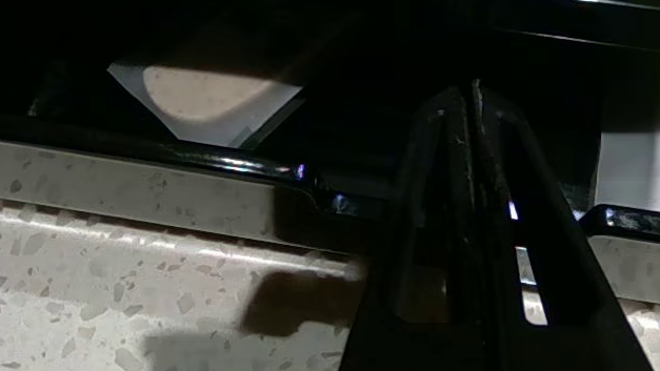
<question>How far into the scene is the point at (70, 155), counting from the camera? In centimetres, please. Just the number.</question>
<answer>12.3</answer>
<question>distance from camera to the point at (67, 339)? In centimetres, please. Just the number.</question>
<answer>15.7</answer>
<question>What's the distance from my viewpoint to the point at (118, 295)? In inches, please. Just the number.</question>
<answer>6.3</answer>
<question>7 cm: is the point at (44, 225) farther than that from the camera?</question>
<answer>yes</answer>
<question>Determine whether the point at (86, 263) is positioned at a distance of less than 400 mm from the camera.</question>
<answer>yes</answer>
